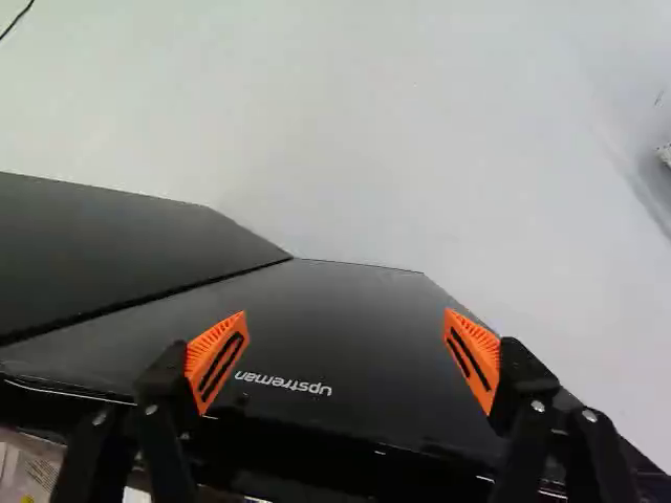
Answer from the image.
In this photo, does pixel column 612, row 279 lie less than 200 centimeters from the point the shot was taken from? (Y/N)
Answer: Y
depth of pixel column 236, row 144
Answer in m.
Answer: About 0.913 meters
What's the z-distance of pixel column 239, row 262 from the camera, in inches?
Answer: About 23.8 inches
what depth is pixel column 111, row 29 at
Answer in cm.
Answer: About 91.6 centimeters
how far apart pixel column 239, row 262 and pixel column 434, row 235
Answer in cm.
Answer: About 63.5 centimeters
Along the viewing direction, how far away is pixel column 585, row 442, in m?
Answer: About 0.090 meters
